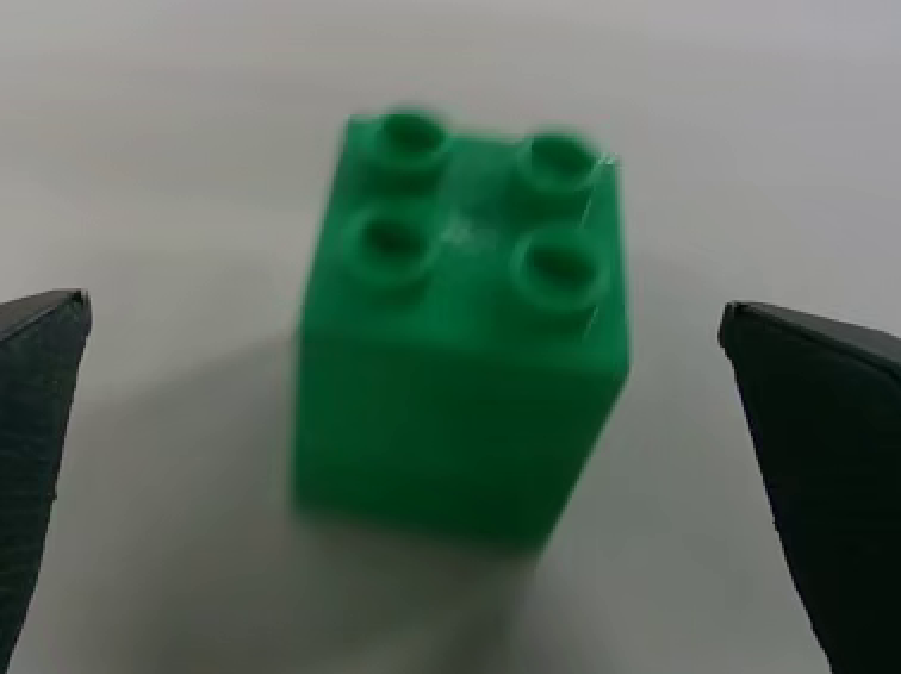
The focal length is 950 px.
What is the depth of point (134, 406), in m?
0.116
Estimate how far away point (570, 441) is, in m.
0.092
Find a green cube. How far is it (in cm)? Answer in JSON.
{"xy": [463, 320], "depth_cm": 8.8}
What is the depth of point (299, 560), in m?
0.106
